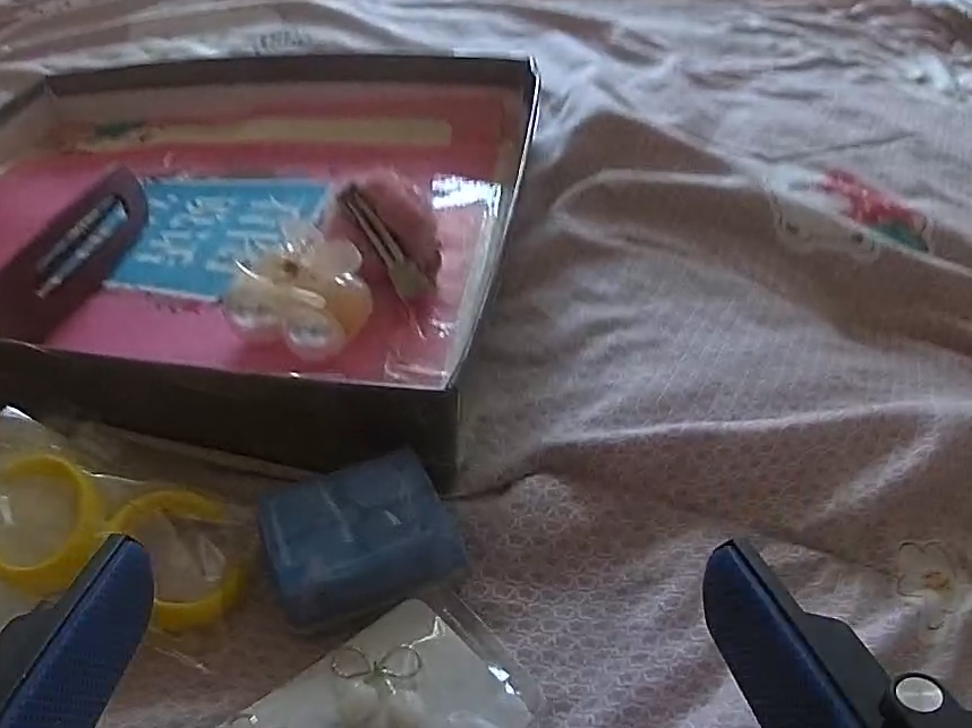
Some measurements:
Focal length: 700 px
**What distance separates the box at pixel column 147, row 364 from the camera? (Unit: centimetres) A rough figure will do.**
17 cm

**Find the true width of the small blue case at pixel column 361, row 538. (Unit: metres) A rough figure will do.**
0.04 m

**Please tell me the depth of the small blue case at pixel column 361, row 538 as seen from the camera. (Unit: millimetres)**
149 mm

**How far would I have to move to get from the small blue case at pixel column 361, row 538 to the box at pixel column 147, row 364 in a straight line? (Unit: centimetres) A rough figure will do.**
7 cm

